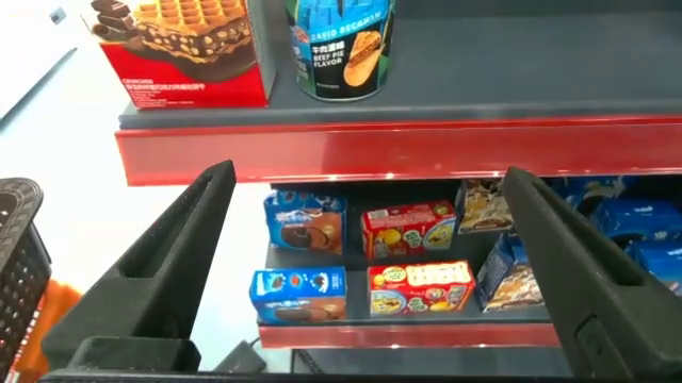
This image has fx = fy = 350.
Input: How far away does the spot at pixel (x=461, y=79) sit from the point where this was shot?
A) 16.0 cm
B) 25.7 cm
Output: B
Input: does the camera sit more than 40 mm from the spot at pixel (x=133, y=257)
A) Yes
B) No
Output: A
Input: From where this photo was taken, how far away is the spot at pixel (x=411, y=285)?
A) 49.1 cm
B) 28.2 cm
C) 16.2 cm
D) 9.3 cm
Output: A
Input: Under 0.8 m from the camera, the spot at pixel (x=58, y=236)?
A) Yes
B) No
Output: B
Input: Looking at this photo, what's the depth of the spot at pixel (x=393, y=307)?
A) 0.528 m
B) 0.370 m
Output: A
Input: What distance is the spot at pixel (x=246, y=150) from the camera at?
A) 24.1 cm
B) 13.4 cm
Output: A
